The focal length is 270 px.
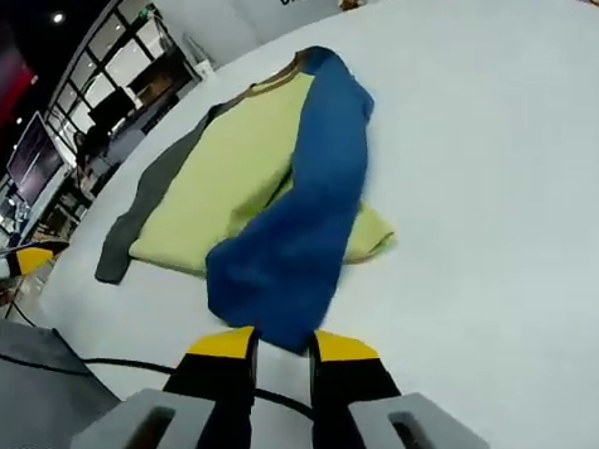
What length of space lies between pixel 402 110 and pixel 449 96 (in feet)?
0.165

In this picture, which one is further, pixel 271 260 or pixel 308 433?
pixel 271 260

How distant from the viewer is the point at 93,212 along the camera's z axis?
1.709 feet

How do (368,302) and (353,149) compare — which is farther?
(353,149)

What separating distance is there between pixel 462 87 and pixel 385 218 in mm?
170

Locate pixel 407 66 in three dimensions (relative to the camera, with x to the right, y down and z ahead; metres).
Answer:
(0.139, -0.189, 0.266)

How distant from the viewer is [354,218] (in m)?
0.160

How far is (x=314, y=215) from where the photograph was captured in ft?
0.521

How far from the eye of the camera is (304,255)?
0.150m

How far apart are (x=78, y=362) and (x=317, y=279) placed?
0.934 ft

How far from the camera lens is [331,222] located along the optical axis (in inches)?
6.20

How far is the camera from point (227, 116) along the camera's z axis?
0.413m

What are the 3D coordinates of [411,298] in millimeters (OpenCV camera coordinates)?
(55, 36, 119)

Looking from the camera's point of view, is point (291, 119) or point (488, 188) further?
point (291, 119)

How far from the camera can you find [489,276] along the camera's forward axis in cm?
10.4

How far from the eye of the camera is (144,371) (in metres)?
0.155

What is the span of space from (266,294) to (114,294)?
8.27 inches

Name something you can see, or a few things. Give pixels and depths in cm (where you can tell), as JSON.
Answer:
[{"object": "blue sleeve", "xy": [309, 209], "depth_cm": 16.0}, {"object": "black cable", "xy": [133, 365]}]
